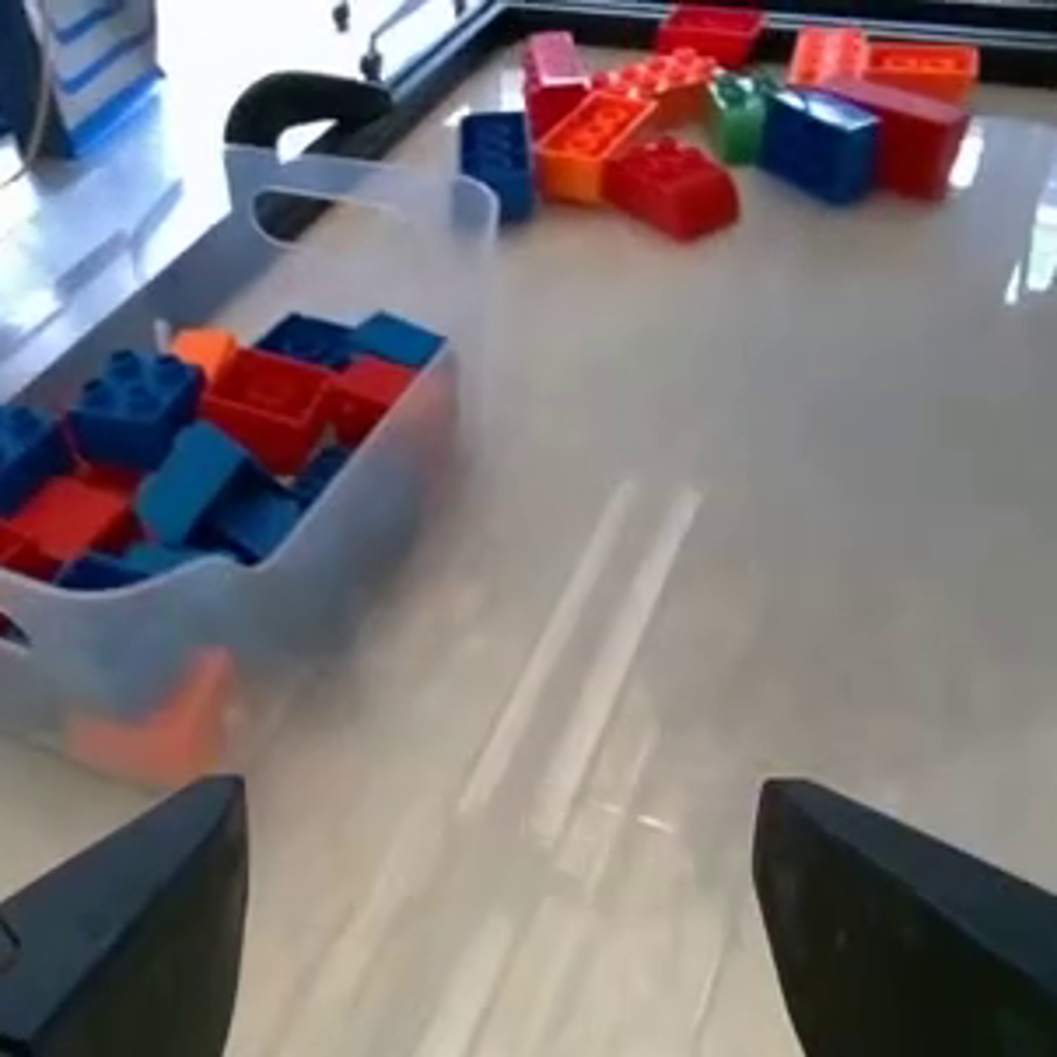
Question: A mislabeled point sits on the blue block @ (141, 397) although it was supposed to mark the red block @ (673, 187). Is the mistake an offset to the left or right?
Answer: Left

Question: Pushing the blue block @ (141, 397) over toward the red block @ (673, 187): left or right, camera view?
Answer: Right

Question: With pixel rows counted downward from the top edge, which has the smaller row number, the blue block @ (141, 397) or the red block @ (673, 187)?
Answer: The red block

